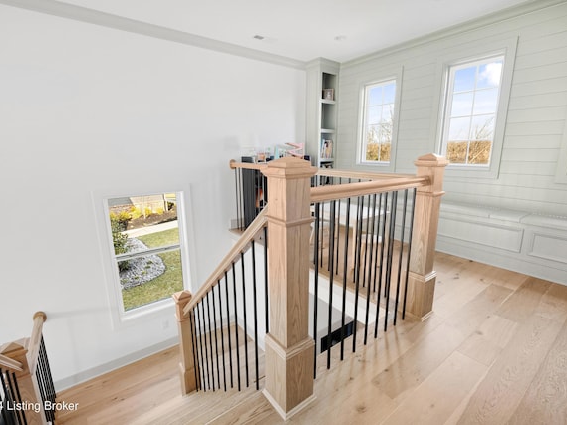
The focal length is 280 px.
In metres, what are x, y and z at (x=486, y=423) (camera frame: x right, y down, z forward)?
(0.91, 0.94, 1.25)

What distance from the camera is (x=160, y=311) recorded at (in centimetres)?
361

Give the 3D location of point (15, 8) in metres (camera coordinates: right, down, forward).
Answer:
(-2.28, -1.74, 2.42)

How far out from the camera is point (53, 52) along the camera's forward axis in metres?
2.59

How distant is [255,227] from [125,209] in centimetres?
273

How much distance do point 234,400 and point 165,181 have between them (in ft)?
8.41

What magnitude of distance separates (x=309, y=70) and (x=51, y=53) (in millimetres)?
3072

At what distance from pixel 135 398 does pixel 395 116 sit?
4468 mm

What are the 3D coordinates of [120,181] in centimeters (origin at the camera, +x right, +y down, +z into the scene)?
(-176, -34, 306)

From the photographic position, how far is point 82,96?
2757 millimetres

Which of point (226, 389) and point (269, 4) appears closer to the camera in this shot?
point (226, 389)

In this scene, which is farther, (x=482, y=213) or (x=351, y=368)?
(x=482, y=213)

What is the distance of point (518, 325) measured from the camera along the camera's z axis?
6.30 feet

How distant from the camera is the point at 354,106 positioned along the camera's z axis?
418cm

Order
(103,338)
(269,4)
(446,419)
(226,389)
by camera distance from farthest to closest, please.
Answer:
(103,338)
(269,4)
(226,389)
(446,419)

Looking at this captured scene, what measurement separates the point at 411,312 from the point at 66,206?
327 centimetres

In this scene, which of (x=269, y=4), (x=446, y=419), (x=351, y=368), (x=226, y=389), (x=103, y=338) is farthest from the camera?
(x=103, y=338)

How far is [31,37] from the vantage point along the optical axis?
2.49 meters

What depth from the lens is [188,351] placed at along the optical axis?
8.01 feet

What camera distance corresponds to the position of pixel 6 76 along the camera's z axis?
8.01 ft

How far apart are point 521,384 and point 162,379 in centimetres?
331

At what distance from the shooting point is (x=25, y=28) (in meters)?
2.47

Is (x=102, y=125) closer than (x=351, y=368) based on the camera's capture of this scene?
No
